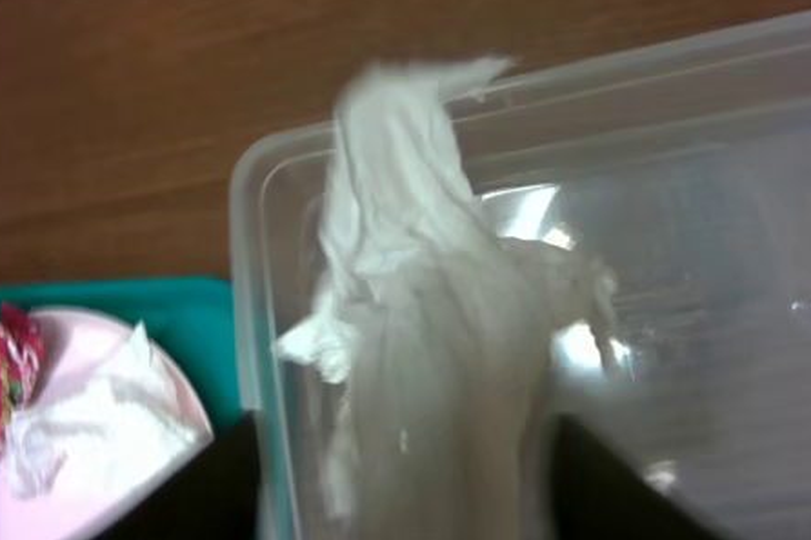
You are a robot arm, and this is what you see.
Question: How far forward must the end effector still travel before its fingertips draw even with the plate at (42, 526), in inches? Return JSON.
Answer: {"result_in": 5.2}

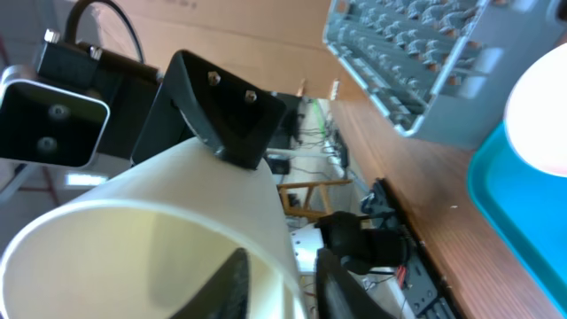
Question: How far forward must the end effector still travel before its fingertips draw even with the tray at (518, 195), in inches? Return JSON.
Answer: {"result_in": 8.2}

